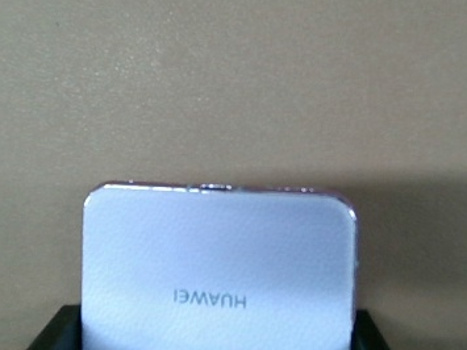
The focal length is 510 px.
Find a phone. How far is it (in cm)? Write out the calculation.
Position in the image: (217, 287)
Edge pixels: (81, 318), (351, 321)
Size in pixels = sqrt((351 - 81)**2 + (321 - 318)**2) = 270 px
Actual size ~ 7.4 cm
Distance from the camera = focal length * actual size / size in pixels = 510 * 7.4 / 270 = 14.0 cm
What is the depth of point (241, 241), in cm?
13.7
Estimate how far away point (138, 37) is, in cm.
15.7
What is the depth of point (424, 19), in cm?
15.0
